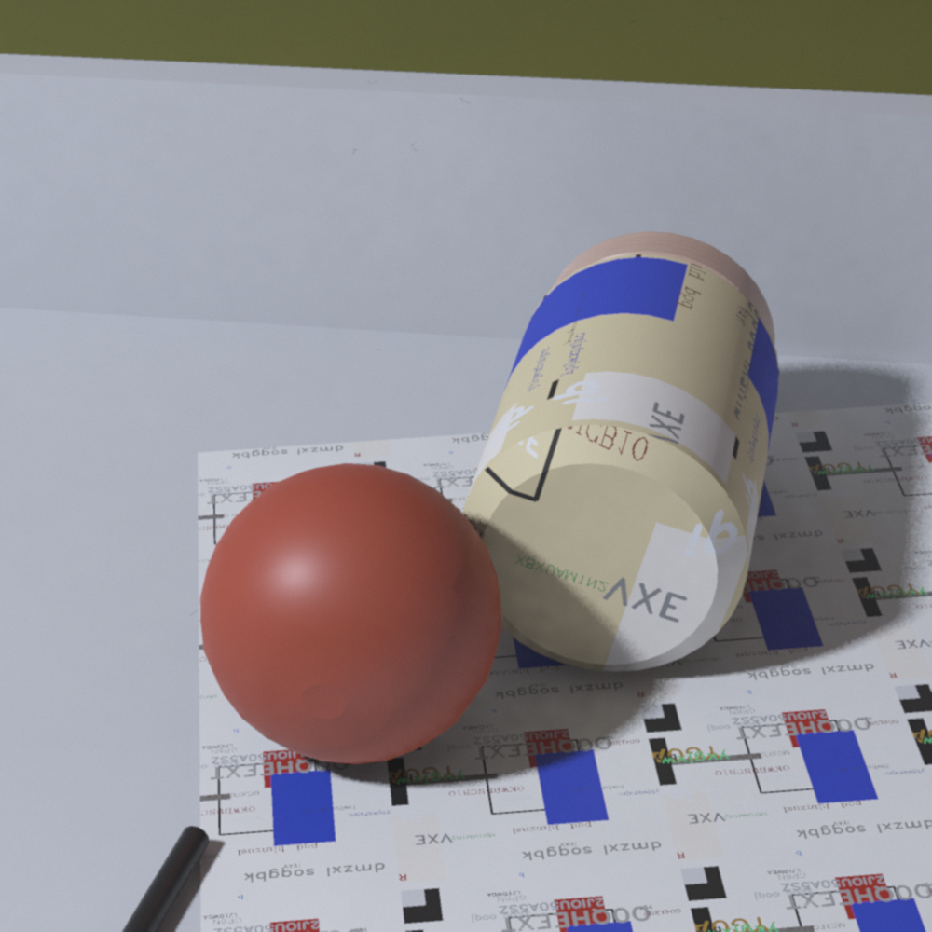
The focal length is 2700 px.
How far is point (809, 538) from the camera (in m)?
0.653
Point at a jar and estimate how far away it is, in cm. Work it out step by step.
Position in the image: (630, 455)
Edges: (491, 427), (763, 474)
Apparent span = sqrt((763 - 491)^2 + (474 - 427)^2) = 276 px
True span: about 6.2 cm
Distance from the camera = focal length * true span / apparent span = 2700 * 6.2 / 276 = 60.7 cm
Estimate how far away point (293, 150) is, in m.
0.729
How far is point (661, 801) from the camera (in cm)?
56.7
